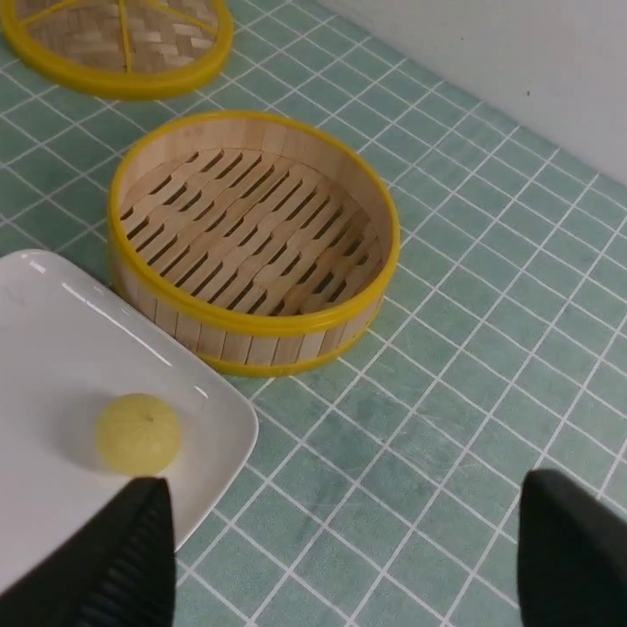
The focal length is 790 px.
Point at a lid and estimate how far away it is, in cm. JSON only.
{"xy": [124, 49], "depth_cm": 74.6}
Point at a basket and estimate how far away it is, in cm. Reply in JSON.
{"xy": [251, 214], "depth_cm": 65.1}
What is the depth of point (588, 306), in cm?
71.0
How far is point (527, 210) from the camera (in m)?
0.774
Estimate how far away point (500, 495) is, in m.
0.572
